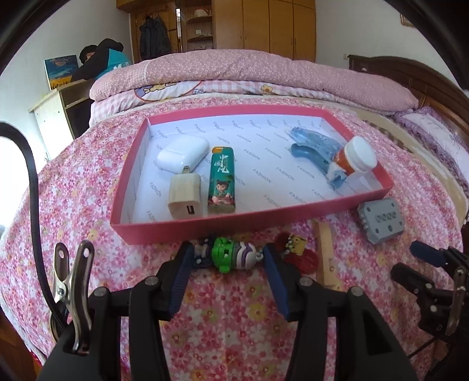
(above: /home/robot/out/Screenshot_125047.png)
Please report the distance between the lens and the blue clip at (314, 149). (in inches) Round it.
7in
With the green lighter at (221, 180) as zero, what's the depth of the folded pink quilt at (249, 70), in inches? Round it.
16in
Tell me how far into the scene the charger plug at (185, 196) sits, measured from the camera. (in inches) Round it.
5in
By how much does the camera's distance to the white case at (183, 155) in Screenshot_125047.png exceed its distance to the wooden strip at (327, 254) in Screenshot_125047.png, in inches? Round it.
2in
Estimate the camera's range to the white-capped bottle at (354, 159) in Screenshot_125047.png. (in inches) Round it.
6in
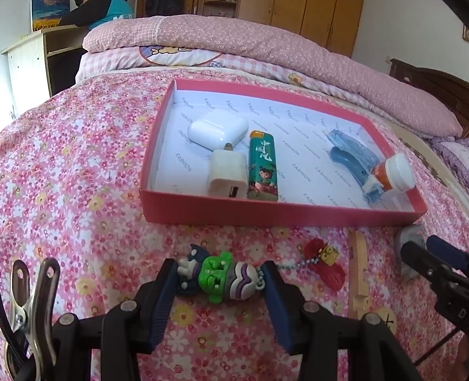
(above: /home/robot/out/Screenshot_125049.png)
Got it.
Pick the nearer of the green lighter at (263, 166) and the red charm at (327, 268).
the red charm
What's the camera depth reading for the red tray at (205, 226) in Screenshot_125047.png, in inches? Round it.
5in
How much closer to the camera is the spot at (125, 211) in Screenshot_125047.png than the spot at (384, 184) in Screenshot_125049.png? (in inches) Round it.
2in
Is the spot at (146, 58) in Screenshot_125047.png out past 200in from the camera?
no
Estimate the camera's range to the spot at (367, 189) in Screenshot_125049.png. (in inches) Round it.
8in
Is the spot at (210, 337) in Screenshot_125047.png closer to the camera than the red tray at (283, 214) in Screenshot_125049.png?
yes
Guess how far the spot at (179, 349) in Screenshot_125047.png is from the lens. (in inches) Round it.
3in
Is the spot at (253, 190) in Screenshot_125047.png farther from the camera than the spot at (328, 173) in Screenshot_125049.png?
no
